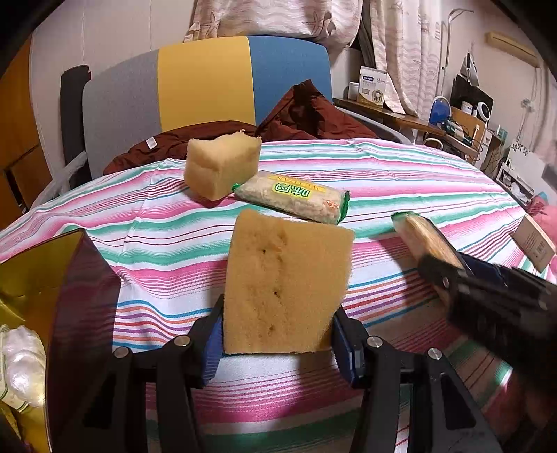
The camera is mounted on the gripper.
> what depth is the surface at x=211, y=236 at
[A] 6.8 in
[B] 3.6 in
A
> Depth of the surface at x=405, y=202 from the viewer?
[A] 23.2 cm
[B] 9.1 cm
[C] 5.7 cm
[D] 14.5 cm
A
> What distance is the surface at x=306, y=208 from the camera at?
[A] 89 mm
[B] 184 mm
B
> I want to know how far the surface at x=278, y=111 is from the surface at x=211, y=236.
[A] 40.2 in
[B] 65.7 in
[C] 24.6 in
C
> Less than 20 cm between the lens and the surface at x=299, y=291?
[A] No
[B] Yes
B
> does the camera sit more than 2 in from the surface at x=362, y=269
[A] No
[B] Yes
B
